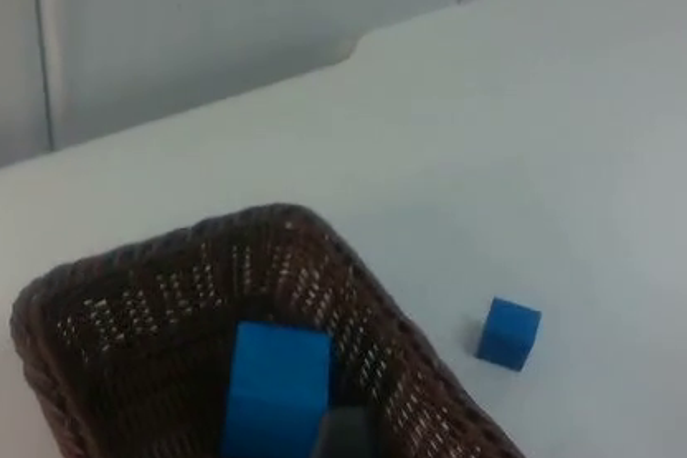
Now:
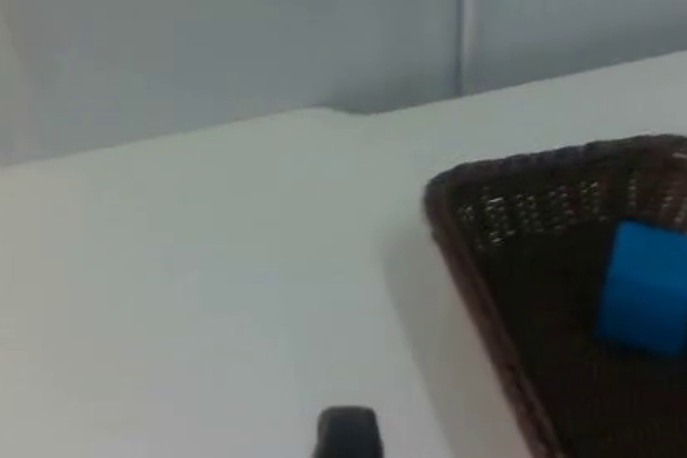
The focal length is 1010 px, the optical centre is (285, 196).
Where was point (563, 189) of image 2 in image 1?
[175, 277]
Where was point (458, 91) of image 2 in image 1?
[50, 142]
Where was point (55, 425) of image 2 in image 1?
out of view
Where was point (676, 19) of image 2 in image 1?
[273, 46]
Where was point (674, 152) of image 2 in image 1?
[286, 224]
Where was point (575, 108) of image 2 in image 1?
[181, 158]
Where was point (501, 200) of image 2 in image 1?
[105, 303]
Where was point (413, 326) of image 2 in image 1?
out of view
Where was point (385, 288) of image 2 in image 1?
out of view
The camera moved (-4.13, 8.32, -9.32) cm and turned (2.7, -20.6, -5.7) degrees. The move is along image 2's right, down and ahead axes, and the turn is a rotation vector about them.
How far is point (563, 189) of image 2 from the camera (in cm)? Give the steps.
Match in image 1: (175, 277)
Lens distortion: small
With the camera's turn undone = (175, 277) rotated by (-2.7, 20.6, 5.7) degrees = (533, 335)
Disparity in y = 335 − 189 = 146 px
Pixels from centre = 335 − 196 = 139 px
Depth = (focal length × move down − pixels from centre × move ahead) ÷ disparity = (1010 × 8.32 − 139 × (-9.32)) ÷ 146 = (8403.2 − (-1295.48)) ÷ 146 = 9698.68 ÷ 146 = 66.4 cm
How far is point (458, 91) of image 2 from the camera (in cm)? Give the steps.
Match in image 1: (50, 142)
Lens distortion: small
With the camera's turn undone = (50, 142) rotated by (-2.7, 20.6, 5.7) degrees = (422, 186)
Disparity in y = 186 − 91 = 95 px
Pixels from centre = 186 − 196 = -10 px
Depth = (focal length × move down − pixels from centre × move ahead) ÷ disparity = (1010 × 8.32 − (-10) × (-9.32)) ÷ 95 = (8403.2 − 93.2) ÷ 95 = 8310 ÷ 95 = 87.5 cm
